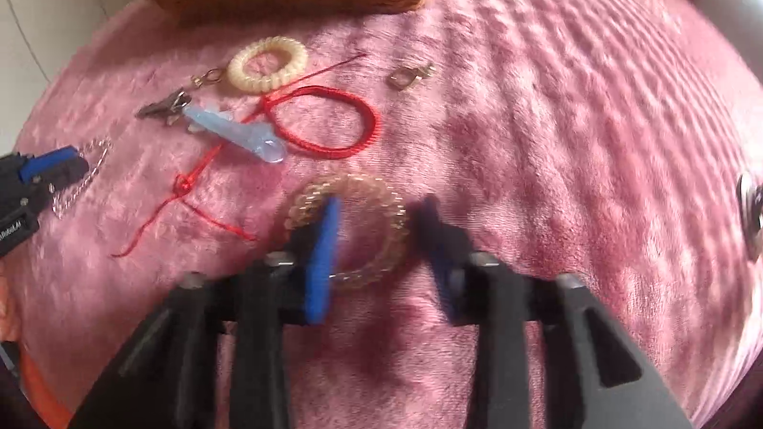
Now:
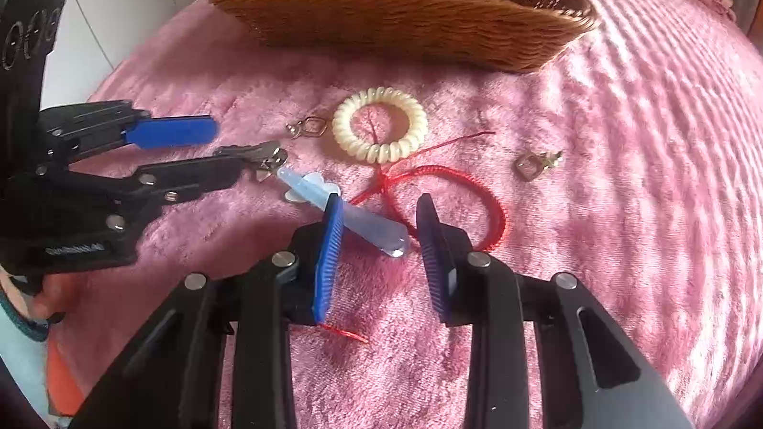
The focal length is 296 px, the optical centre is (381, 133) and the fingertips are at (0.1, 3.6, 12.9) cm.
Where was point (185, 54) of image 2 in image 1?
[116, 46]
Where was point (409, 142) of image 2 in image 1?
[289, 72]
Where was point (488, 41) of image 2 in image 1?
out of view
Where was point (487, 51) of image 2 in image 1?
out of view
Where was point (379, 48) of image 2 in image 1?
[273, 10]
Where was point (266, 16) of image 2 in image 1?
out of view
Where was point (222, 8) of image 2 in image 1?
out of view
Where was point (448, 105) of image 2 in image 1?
[328, 43]
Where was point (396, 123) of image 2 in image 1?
[281, 61]
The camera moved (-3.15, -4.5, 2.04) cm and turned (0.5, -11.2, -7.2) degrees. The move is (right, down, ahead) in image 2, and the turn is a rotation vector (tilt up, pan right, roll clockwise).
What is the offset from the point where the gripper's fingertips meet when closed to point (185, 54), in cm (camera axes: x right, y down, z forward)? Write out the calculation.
In image 1: (116, 46)
Lens distortion: too large to triangulate
Estimated depth: about 25.3 cm
Right of the camera: about -20.6 cm
Down from the camera: about -8.3 cm
Offset = (right, down, depth) - fingertips = (-20.6, -8.3, 25.3) - (0.1, 3.6, 12.9) = (-20.7, -11.9, 12.4) cm
Between the fingers? no
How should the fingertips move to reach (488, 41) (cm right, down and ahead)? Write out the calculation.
In image 1: out of view, so can't triangulate
Estimated depth: about 17.0 cm
Right of the camera: about 6.7 cm
Down from the camera: about -5.8 cm
Offset = (right, down, depth) - fingertips = (6.7, -5.8, 17.0) - (0.1, 3.6, 12.9) = (6.6, -9.4, 4.1) cm
Between the fingers? no
